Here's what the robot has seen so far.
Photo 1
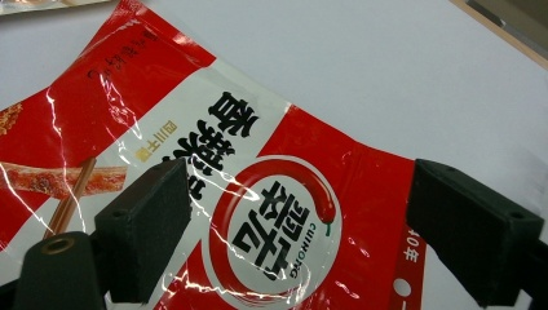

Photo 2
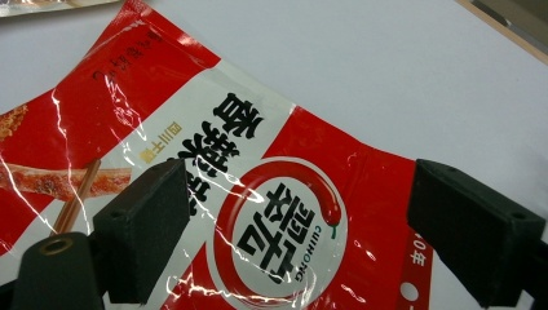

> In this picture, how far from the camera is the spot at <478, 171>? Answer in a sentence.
From the look of it, the spot at <478, 171> is 20 cm from the camera.
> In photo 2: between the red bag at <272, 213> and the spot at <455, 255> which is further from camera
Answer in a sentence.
Between the spot at <455, 255> and the red bag at <272, 213>, the one that lies farther from the camera is the red bag at <272, 213>.
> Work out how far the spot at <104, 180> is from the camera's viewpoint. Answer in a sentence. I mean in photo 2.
Relative to the camera, the spot at <104, 180> sits at a depth of 12 cm.
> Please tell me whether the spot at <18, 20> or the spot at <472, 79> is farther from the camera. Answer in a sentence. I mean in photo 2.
Of the spot at <18, 20> and the spot at <472, 79>, the one with the larger depth is the spot at <472, 79>.
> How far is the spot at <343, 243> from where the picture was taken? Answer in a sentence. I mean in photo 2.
From the lens, the spot at <343, 243> is about 14 cm away.
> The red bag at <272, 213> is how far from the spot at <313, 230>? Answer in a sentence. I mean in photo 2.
From the spot at <313, 230> to the red bag at <272, 213> it is 2 cm.
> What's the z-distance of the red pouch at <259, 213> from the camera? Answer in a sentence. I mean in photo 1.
The image puts the red pouch at <259, 213> at a depth of 14 cm.
